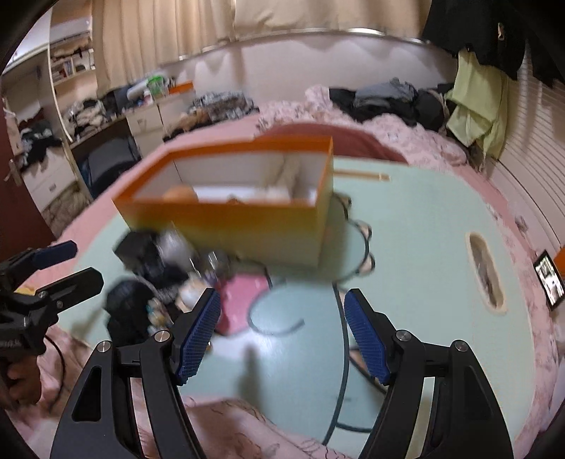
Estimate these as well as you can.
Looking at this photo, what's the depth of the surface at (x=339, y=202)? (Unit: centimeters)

~24.4 cm

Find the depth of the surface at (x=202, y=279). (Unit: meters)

~0.163 m

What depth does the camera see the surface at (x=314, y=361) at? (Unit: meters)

~0.128 m

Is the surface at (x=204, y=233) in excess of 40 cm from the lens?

no

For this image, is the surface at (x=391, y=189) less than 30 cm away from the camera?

yes

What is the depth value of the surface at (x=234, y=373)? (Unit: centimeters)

~12.7 cm

